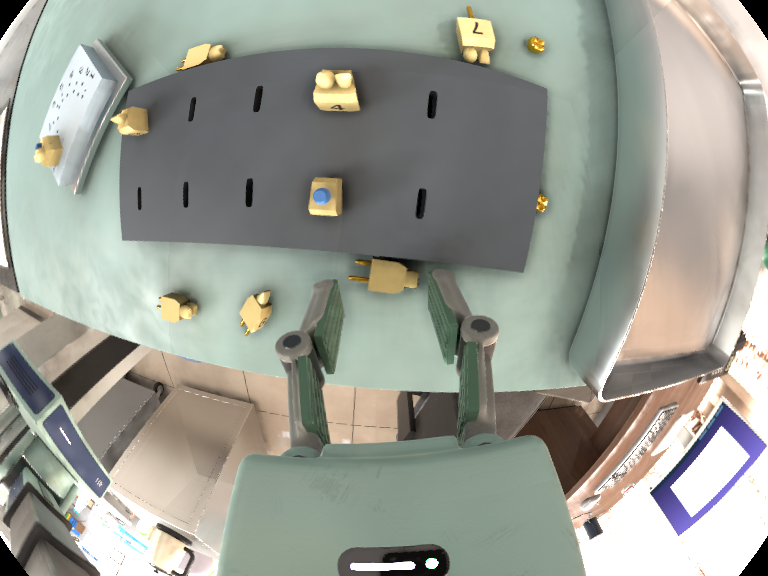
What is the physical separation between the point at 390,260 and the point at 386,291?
1.8cm

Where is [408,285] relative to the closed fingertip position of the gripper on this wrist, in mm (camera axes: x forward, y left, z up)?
(14, -13, 12)

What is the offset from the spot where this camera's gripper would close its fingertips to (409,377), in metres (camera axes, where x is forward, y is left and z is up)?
(0.054, -0.018, -0.054)

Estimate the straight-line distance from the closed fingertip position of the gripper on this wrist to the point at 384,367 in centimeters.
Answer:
6.8

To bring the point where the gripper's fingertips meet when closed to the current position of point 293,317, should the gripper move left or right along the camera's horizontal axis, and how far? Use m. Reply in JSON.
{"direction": "left", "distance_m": 0.060}

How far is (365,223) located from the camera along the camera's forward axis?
135 mm

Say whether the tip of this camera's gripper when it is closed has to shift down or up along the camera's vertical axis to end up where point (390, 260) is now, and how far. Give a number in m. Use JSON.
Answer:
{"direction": "up", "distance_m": 0.026}

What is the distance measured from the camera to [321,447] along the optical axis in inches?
2.91

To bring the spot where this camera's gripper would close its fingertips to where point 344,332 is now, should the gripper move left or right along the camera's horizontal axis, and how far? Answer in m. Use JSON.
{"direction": "left", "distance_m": 0.026}

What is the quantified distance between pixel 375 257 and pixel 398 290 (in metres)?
0.02

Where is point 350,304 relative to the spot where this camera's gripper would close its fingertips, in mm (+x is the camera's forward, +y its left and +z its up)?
(34, 21, 0)

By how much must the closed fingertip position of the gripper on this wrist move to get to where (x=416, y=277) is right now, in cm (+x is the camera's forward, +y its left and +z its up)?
(1.3, -1.7, 1.6)

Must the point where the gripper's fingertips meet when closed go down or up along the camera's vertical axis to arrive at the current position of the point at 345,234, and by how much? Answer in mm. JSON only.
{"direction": "up", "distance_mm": 37}

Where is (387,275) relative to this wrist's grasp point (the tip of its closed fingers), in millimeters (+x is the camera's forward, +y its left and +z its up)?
(12, -1, 17)

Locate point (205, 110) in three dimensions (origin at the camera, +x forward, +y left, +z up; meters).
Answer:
(0.109, 0.100, 0.100)

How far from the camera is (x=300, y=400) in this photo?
79mm

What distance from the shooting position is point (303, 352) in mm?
97

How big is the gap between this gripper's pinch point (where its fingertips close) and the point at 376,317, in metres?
0.04

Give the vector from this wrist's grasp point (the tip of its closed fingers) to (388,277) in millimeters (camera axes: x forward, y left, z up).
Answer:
(12, -2, 16)

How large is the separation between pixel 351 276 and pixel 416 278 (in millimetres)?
36
